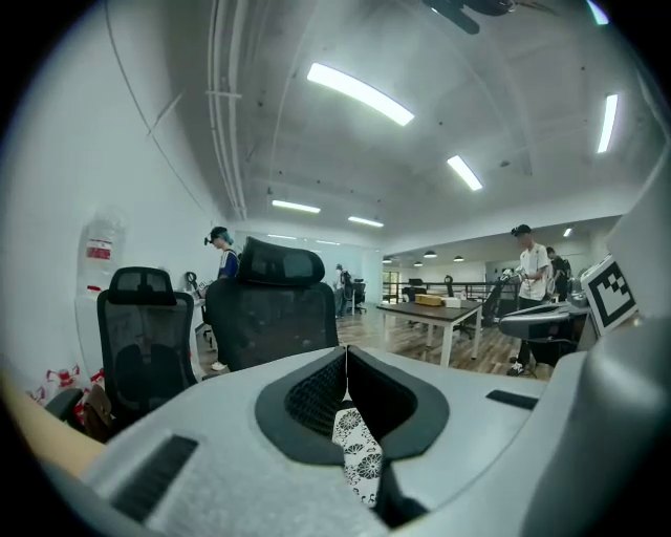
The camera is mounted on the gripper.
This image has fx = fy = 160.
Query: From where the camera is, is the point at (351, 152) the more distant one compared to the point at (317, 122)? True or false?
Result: True
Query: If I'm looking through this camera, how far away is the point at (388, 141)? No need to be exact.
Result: 217 cm
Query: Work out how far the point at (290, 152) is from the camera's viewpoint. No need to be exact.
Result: 248 cm
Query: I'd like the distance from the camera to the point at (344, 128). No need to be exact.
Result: 199 cm
